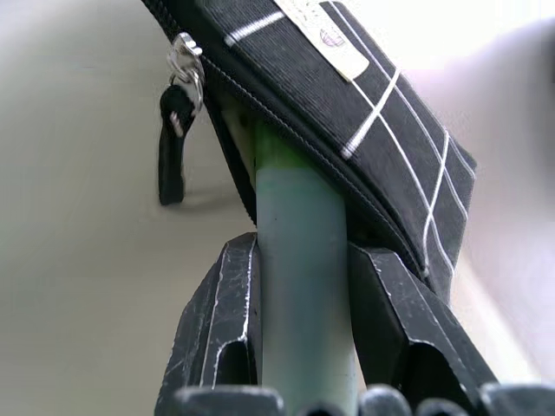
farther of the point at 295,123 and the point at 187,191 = the point at 187,191
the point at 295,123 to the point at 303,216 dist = 0.023 metres
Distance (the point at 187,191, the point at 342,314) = 0.091 metres
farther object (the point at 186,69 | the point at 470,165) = the point at 470,165
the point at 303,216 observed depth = 0.086 metres
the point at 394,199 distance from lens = 0.088 metres
